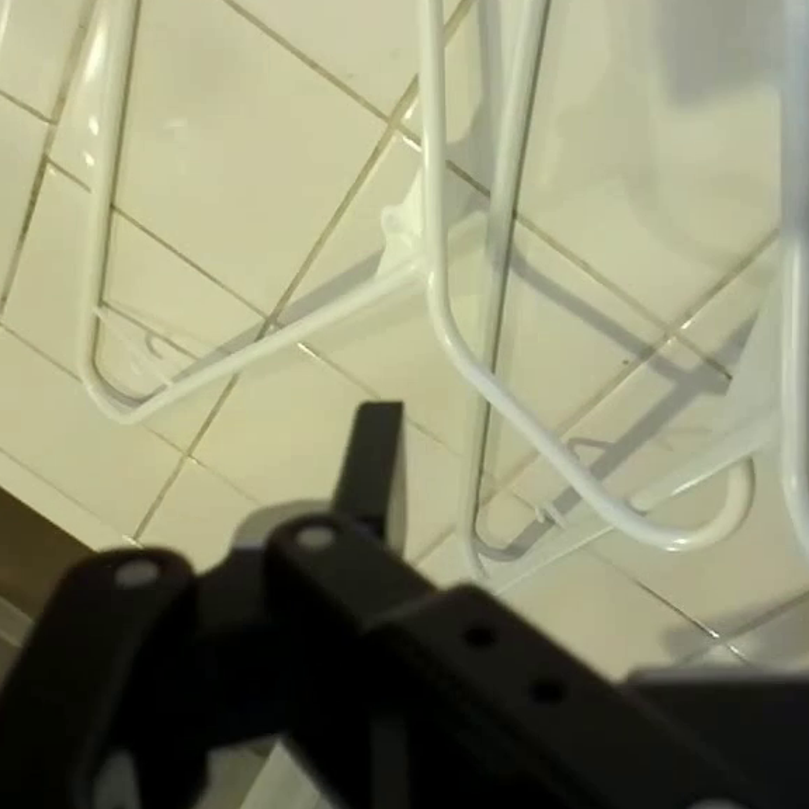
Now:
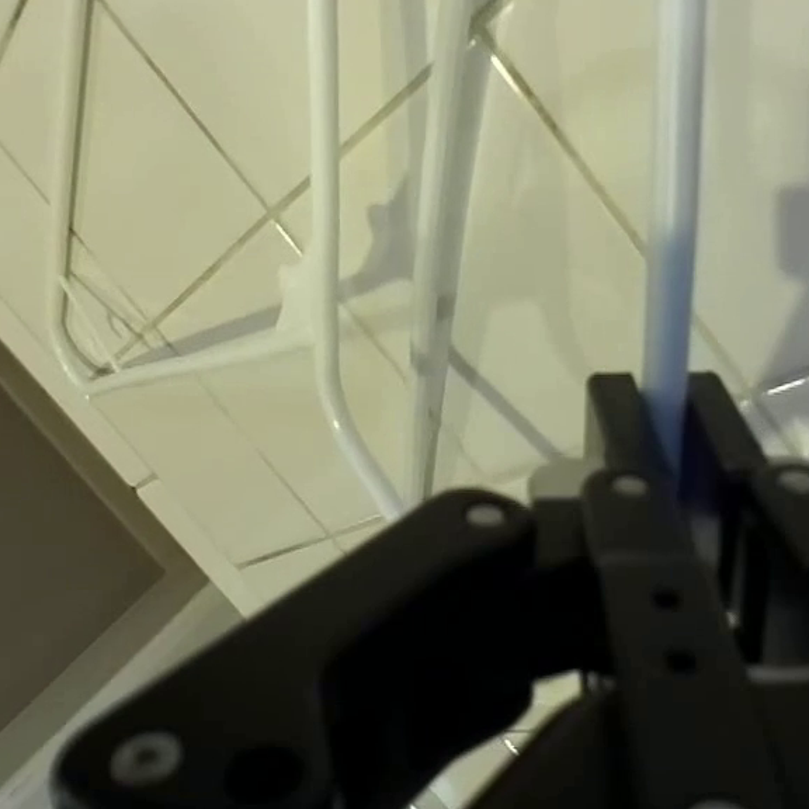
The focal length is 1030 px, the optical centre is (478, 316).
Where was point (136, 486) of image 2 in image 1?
hidden
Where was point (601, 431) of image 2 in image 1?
on the gripper
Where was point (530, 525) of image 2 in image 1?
on the gripper
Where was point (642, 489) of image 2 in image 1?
on the gripper
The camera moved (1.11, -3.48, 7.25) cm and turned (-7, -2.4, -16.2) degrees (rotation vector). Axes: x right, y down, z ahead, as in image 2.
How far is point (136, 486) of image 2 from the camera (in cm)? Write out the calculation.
In image 1: hidden, so can't triangulate
Estimated depth ≈ 51.3 cm
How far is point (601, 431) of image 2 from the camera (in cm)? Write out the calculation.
In image 1: it moves with the camera, so can't triangulate
Estimated depth ≈ 14.9 cm
